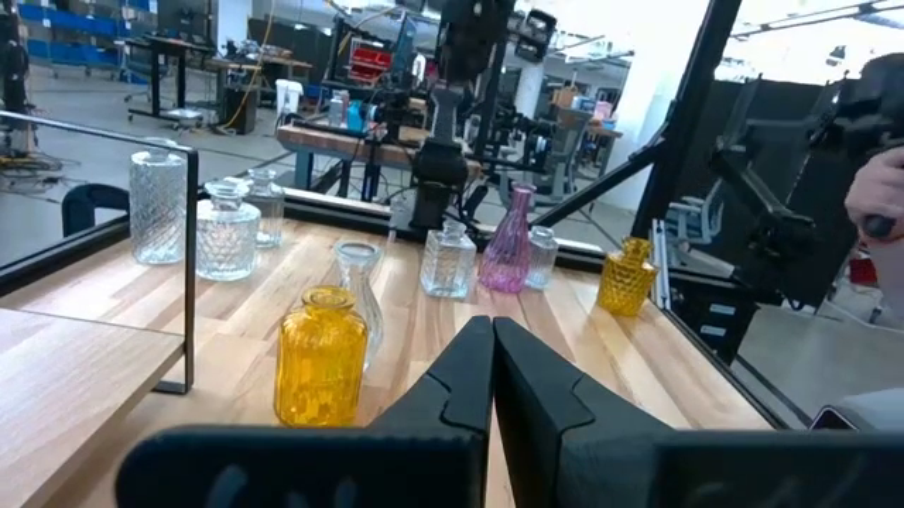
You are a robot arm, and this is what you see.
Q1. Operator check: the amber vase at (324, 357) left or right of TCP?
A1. left

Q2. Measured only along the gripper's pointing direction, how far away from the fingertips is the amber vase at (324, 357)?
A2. 164 mm

